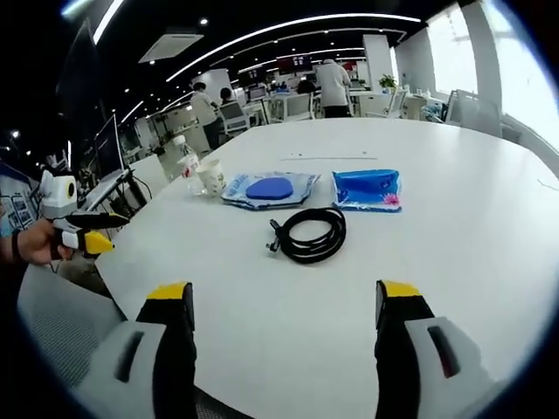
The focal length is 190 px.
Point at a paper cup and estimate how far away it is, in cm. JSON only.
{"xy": [210, 172], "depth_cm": 41.1}
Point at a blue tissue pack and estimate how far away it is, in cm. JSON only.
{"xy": [363, 189], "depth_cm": 31.8}
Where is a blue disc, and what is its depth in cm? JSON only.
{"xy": [271, 188], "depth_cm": 40.0}
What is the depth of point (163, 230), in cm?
38.0
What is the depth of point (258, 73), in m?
2.833
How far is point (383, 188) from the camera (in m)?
0.304
